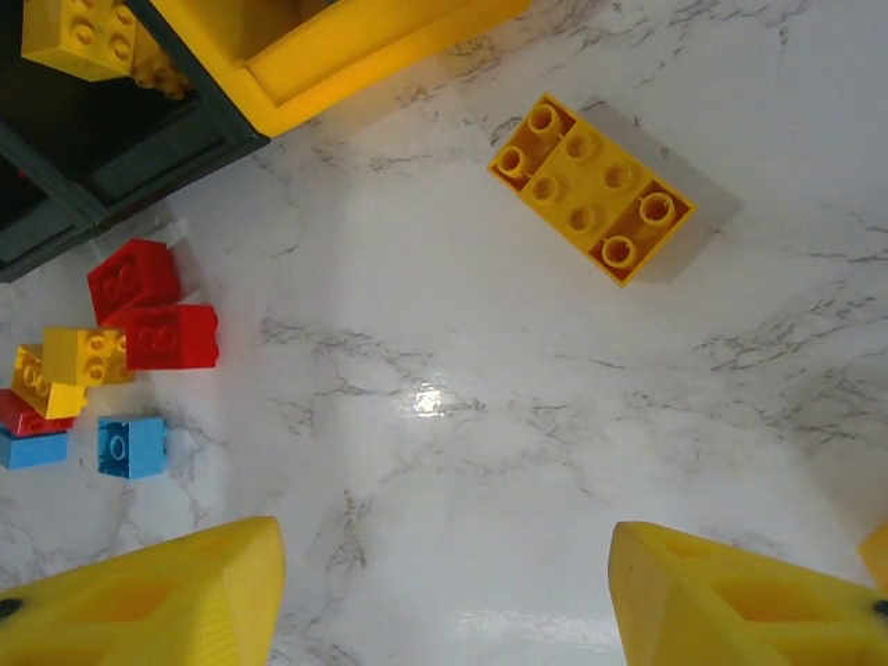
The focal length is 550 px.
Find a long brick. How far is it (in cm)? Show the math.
Position in the image: (594, 188)
Opposite edges: (556, 230), (621, 148)
Apparent span = sqrt((621 - 556)**2 + (230 - 148)**2) = 105 px
Real span ~ 3.1 cm
Depth = focal length * real span / apparent span = 550 * 3.1 / 105 = 16.2 cm
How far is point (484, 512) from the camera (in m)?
0.211
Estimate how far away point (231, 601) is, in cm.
7.3
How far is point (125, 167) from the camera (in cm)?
26.0
